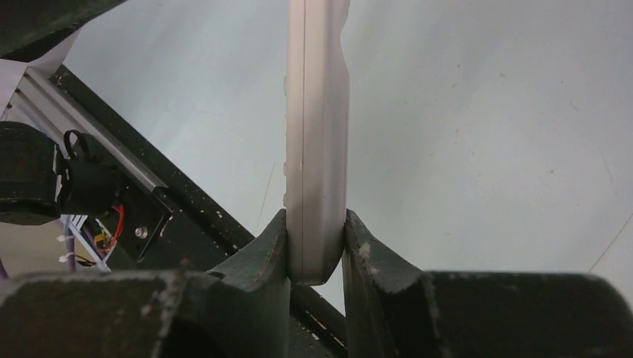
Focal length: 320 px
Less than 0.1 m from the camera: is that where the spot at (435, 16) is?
no
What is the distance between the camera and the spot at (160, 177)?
0.390 m
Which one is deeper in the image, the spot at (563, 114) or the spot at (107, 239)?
the spot at (107, 239)
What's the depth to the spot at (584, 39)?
0.242 m
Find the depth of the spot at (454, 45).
0.277 m
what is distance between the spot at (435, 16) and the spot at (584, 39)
0.115 m
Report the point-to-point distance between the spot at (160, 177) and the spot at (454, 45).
0.351 m
